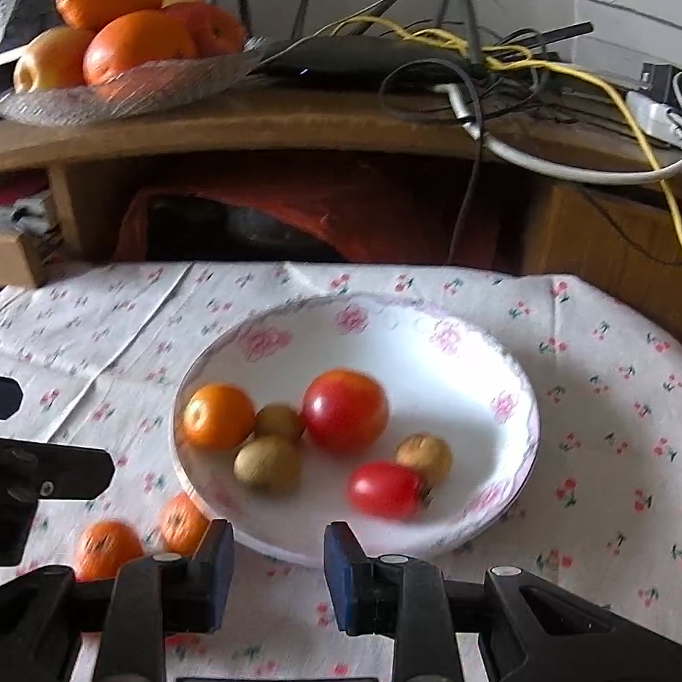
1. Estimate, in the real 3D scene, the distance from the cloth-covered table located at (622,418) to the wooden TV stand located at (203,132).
32.9 centimetres.
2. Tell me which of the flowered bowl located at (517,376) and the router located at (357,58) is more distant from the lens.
The router.
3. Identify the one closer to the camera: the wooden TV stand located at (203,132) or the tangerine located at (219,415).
The tangerine.
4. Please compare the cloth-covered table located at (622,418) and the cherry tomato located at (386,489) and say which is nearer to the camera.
The cherry tomato.
